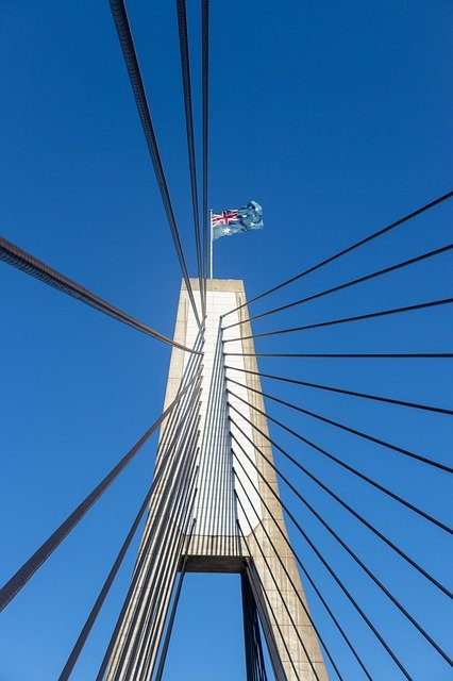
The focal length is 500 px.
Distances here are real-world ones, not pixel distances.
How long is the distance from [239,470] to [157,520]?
366 cm

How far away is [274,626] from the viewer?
1003 cm

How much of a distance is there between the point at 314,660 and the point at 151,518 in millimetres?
4254

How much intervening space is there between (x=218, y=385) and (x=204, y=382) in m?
0.40

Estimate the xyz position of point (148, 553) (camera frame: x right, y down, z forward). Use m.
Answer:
(-1.46, 3.99, 9.30)

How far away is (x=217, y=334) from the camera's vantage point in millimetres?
15344

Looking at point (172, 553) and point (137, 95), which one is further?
point (172, 553)

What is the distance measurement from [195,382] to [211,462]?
202 cm

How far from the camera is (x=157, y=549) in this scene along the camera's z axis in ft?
29.9

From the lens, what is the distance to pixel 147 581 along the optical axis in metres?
8.16

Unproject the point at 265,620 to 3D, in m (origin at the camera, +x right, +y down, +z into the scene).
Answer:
(0.80, 5.81, 10.30)

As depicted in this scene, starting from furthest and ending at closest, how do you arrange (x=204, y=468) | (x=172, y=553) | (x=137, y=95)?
(x=204, y=468), (x=172, y=553), (x=137, y=95)

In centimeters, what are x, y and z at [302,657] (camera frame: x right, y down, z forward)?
(147, 613, 963)

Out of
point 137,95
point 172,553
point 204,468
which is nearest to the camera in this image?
point 137,95

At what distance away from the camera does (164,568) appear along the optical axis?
9445 mm

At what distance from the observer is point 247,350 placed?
596 inches

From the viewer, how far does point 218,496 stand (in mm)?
11930

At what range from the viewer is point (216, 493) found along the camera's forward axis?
39.2 feet

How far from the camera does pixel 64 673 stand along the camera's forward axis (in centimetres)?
385

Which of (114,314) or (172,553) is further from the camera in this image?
(172,553)

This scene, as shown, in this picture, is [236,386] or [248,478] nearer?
[248,478]

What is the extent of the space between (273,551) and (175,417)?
3740mm

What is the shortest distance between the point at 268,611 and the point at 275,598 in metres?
0.29
